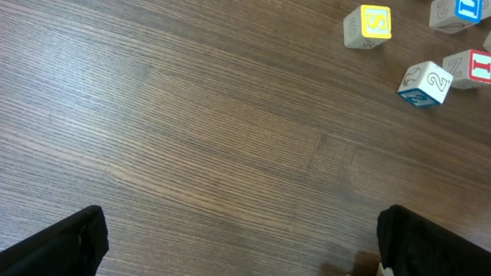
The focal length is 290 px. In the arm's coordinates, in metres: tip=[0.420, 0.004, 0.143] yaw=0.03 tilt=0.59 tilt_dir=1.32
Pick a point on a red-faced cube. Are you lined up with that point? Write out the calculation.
Red-faced cube: at (471, 65)
Where the gripper would land: (213, 177)
Error right in the image ≈ 0.240 m
Error up in the image ≈ 0.106 m
Image right, in the arm's axes = (cos(yaw), sin(yaw)) = (cos(0.03), sin(0.03)) = (1.000, 0.030)
Image up, in the arm's axes = (-sin(yaw), cos(yaw)) = (-0.030, 1.000)
Move = error right × image right + error up × image up = 0.240 × (1.000, 0.030) + 0.106 × (-0.030, 1.000) = (0.237, 0.113) m
Target = tip + move = (0.420, 0.004) + (0.237, 0.113) = (0.657, 0.117) m
Distance to move = √(0.237² + 0.113²) = 0.263 m
Lined up (within 0.02 m)? 0.263 ≥ 0.02, so no
